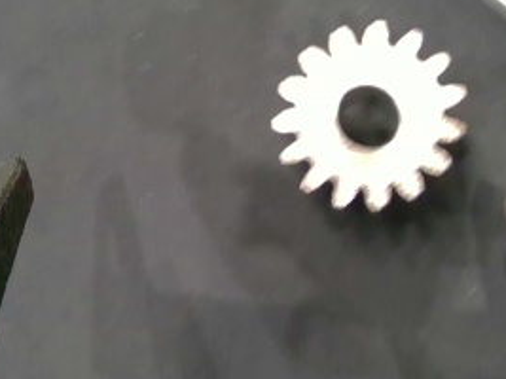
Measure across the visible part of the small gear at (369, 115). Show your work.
True span: about 4.2 cm
Opposite edges: (306, 175), (436, 53)
Span in the image = sqrt((436 - 306)^2 + (175 - 53)^2) = 178 px
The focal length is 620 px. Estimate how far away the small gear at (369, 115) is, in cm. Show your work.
Distance from the camera = focal length * true span / span in the image = 620 * 4.2 / 178 = 14.6 cm
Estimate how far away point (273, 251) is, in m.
0.171
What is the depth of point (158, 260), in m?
0.177
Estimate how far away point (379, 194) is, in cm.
14.9
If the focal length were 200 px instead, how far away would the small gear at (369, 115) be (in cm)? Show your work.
Distance from the camera = focal length * true span / span in the image = 200 * 4.2 / 178 = 4.7 cm
